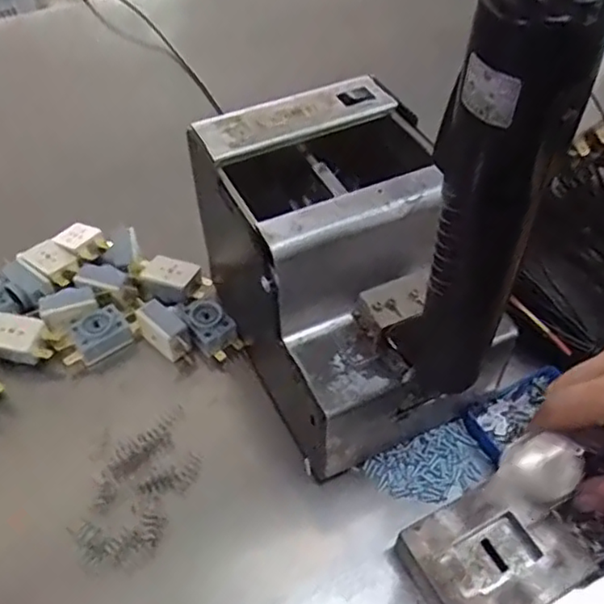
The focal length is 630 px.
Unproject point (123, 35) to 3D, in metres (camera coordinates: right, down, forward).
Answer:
(-0.205, -0.306, 0.726)

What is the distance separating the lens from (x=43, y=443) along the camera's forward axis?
1.332ft

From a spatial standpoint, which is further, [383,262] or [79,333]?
[79,333]

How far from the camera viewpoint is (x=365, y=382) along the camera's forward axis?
33.0 cm

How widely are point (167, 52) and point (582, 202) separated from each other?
1.601ft

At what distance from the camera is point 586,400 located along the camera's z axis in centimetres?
31.6

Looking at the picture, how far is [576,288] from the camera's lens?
0.483 m

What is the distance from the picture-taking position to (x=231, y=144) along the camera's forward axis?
1.190ft

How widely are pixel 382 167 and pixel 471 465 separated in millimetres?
194

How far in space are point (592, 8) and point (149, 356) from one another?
13.93 inches

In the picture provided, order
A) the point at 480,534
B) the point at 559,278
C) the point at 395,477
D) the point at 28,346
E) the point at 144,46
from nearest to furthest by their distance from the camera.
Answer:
the point at 480,534
the point at 395,477
the point at 28,346
the point at 559,278
the point at 144,46

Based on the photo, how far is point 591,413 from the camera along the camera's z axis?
1.038 feet

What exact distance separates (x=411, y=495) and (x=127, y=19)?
62.5cm

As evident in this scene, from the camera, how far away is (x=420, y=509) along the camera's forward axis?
36.6cm

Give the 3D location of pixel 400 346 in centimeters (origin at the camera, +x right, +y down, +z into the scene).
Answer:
(5.2, 2.4, 33.5)

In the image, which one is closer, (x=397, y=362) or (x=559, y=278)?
(x=397, y=362)

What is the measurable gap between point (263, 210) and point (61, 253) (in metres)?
0.169

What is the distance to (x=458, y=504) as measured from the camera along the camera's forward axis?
0.343 meters

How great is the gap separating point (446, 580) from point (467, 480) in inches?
2.95

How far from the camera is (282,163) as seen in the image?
16.47 inches

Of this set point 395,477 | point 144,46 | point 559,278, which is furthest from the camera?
point 144,46

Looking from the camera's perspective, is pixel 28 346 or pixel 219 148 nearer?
pixel 219 148

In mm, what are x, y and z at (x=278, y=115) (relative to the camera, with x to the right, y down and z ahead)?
(-14, -111, 379)
